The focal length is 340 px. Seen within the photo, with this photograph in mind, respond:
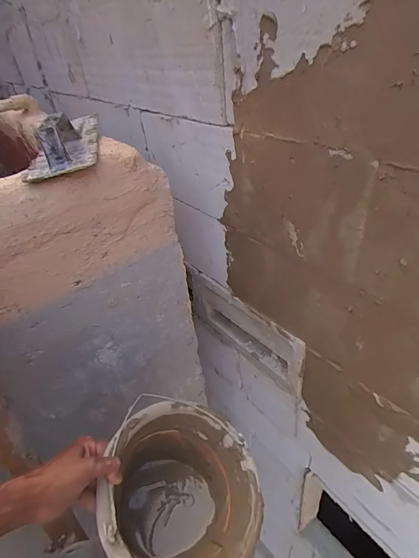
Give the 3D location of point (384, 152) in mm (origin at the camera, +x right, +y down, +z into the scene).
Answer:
(209, -151, 404)

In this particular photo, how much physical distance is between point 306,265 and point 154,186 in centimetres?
30.6

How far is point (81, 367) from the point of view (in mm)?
708

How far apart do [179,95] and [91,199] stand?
0.286 metres

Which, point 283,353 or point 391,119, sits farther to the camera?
point 283,353

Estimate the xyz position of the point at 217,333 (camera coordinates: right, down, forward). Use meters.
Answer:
(0.023, 0.167, 1.035)

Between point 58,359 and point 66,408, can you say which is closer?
point 58,359

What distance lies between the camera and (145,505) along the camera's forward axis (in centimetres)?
60.2

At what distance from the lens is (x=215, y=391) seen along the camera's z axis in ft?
3.937

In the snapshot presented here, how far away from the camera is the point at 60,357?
663 mm

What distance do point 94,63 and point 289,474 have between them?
51.36 inches

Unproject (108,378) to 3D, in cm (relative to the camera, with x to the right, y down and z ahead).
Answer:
(-23.2, 22.7, 77.2)

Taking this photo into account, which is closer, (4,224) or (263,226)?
(4,224)

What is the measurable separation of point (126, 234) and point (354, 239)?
385 mm

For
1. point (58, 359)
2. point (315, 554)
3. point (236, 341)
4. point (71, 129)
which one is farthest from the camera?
point (315, 554)

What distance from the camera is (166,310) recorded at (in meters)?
0.759

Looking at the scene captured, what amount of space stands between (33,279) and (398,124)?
566 millimetres

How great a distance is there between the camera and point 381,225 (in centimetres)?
44.9

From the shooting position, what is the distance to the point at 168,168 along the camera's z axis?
2.635 ft

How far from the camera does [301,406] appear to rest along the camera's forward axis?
0.829 metres

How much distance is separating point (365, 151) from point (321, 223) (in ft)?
0.438

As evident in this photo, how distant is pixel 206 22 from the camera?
1.706 ft

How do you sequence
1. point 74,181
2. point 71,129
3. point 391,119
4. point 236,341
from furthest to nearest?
point 236,341
point 71,129
point 74,181
point 391,119
